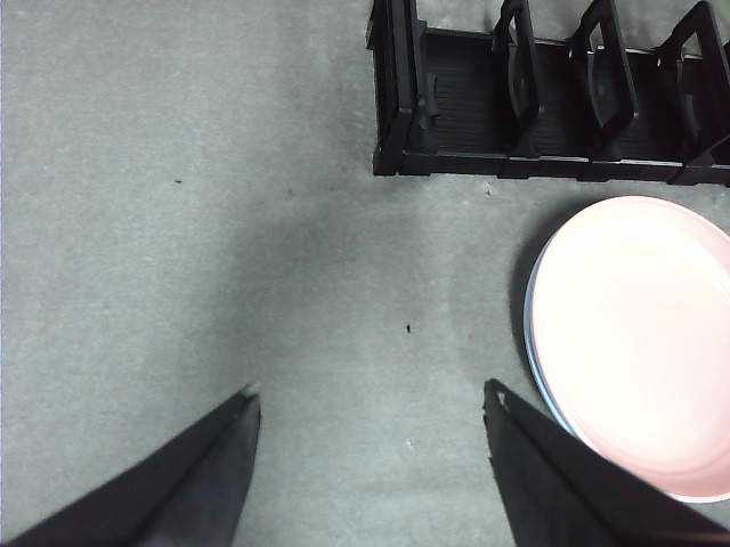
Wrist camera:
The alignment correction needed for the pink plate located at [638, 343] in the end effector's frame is 7.3 in right and 4.1 in down.
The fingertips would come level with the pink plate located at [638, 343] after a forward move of 8.7 in.
